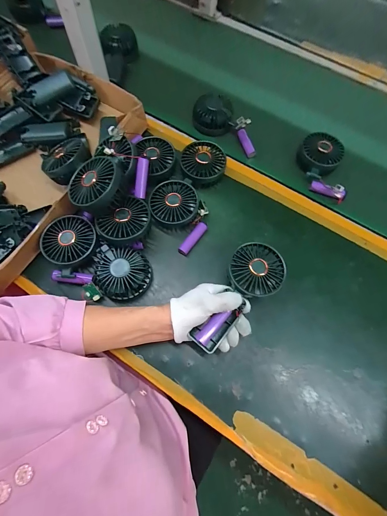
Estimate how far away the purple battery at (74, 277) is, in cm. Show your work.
Edges: (51, 275), (92, 280)
Physical size ≈ 6.9 cm
Apparent size = √((92 − 51)² + (280 − 275)²) = 41 px
Focal length ≈ 250 px
Depth = focal length × physical size ÷ apparent size = 250 × 6.9 ÷ 41 = 42.1 cm
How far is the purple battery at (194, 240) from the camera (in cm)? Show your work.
Edges: (205, 223), (181, 254)
Physical size ≈ 7.0 cm
Apparent size = √((205 − 181)² + (254 − 223)²) = 39 px
Depth = focal length × physical size ÷ apparent size = 250 × 7.0 ÷ 39 = 44.9 cm
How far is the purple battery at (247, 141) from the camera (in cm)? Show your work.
Edges: (239, 129), (252, 157)
Physical size ≈ 7.0 cm
Apparent size = √((252 − 239)² + (157 − 129)²) = 31 px
Depth = focal length × physical size ÷ apparent size = 250 × 7.0 ÷ 31 = 56.5 cm
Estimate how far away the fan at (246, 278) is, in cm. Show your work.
Edges: (270, 246), (210, 353)
Physical size ≈ 18.8 cm
Apparent size = √((270 − 210)² + (353 − 246)²) = 123 px
Depth = focal length × physical size ÷ apparent size = 250 × 18.8 ÷ 123 = 38.2 cm
